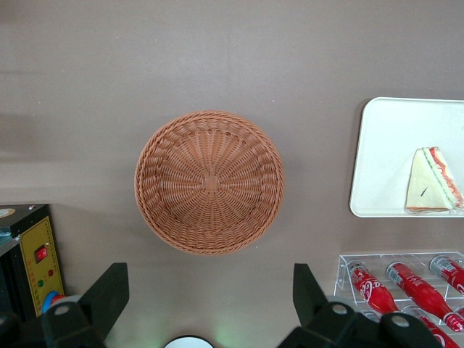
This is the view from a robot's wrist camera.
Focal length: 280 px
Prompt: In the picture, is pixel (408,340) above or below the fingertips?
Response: Pixel (408,340) appears below the fingertips in the picture.

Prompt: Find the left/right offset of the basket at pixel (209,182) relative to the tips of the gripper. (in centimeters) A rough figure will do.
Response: Maybe 4 cm to the left.

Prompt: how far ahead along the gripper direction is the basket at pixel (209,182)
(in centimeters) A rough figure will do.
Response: 43 cm from the fingertips.

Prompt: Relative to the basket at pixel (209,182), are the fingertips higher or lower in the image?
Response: In the image, the fingertips appear lower than the basket at pixel (209,182).

